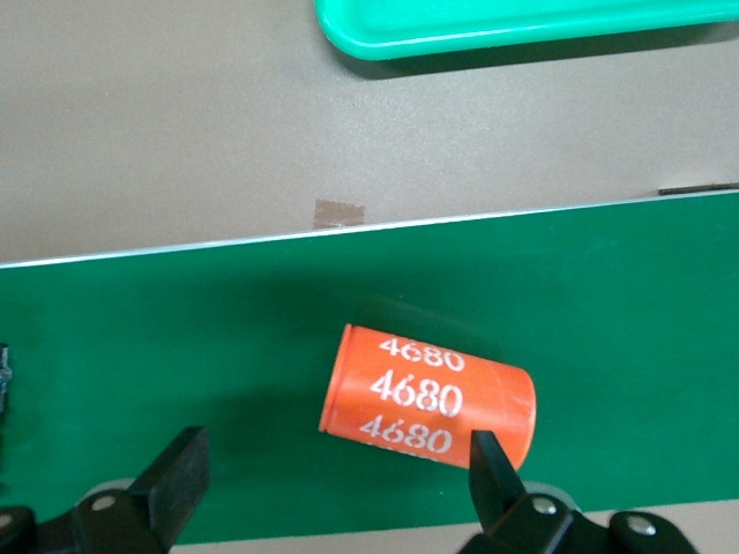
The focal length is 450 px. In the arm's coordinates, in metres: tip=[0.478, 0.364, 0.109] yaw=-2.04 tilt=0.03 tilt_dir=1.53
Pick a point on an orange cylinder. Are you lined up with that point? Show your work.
Orange cylinder: pixel (404, 395)
Where the gripper would land: (343, 438)
Error right in the image: about 0.023 m
Error up in the image: about 0.017 m
Image right, in the arm's axes = (cos(yaw), sin(yaw)) = (cos(-2.04), sin(-2.04)) = (-0.452, -0.892)
Image up, in the arm's axes = (-sin(yaw), cos(yaw)) = (0.892, -0.452)
Move = error right * image right + error up * image up = 0.023 * (-0.452, -0.892) + 0.017 * (0.892, -0.452) = (0.005, -0.028) m
New position = tip + move = (0.478, 0.364) + (0.005, -0.028) = (0.483, 0.336) m
Length of the move = sqrt(0.005^2 + (-0.028)^2) = 0.028 m
Lined up (within 0.02 m)? 0.028 >= 0.02, so no
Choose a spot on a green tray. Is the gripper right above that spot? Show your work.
Green tray: pixel (373, 29)
Where the gripper would land: (343, 438)
Error right in the image: about 0.011 m
Error up in the image: about 0.184 m
Image right, in the arm's axes = (cos(yaw), sin(yaw)) = (cos(-2.04), sin(-2.04)) = (-0.452, -0.892)
Image up, in the arm's axes = (-sin(yaw), cos(yaw)) = (0.892, -0.452)
Move = error right * image right + error up * image up = 0.011 * (-0.452, -0.892) + 0.184 * (0.892, -0.452) = (0.159, -0.093) m
New position = tip + move = (0.478, 0.364) + (0.159, -0.093) = (0.637, 0.271) m
Length of the move = sqrt(0.159^2 + (-0.093)^2) = 0.184 m
Lined up (within 0.02 m)? 0.184 >= 0.02, so no
